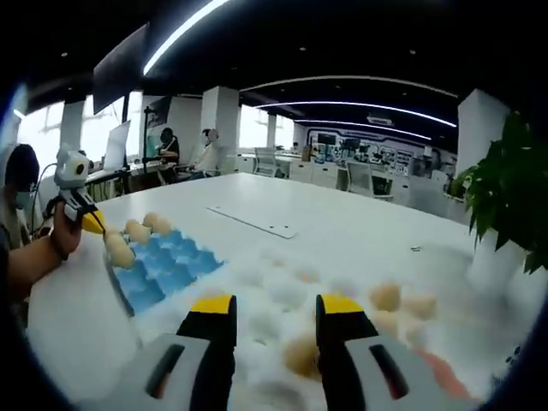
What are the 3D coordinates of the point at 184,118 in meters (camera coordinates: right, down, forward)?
(-2.448, -2.504, 3.875)

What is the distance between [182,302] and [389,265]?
1.098ft

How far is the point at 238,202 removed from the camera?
1.910 ft

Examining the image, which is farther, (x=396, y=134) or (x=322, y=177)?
(x=396, y=134)

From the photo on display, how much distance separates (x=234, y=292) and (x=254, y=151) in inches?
123.74

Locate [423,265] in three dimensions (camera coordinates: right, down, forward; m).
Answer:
(0.306, 0.109, 0.272)

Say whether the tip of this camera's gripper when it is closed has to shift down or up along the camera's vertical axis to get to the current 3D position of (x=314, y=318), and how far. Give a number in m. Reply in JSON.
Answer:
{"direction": "down", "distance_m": 0.048}

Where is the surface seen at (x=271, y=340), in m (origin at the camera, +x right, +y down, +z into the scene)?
(-0.004, 0.110, 0.128)

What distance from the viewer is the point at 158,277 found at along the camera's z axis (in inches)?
6.93

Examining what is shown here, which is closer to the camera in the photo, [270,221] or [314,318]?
[314,318]

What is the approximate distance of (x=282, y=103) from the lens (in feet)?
15.352

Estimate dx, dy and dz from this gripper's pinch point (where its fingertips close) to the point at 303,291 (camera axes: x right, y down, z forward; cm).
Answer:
(1.9, 3.4, 6.3)

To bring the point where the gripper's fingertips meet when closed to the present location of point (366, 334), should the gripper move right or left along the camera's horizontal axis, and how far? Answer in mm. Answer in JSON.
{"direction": "right", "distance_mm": 29}

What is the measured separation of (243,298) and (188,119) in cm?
515.9

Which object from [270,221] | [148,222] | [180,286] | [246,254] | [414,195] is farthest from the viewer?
[414,195]

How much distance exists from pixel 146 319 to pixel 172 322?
2.9 centimetres

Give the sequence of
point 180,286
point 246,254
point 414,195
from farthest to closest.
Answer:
point 414,195 → point 246,254 → point 180,286

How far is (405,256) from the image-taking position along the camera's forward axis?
309 millimetres

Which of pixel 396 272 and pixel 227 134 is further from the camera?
pixel 227 134

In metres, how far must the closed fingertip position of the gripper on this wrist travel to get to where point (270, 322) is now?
0.054

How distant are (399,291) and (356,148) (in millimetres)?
5499

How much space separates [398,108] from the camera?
3.155m

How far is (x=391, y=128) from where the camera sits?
14.882ft

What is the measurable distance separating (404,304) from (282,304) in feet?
0.478

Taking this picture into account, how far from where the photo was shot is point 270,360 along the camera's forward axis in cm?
10.8

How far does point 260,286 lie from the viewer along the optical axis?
0.194m

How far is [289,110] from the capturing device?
5393mm
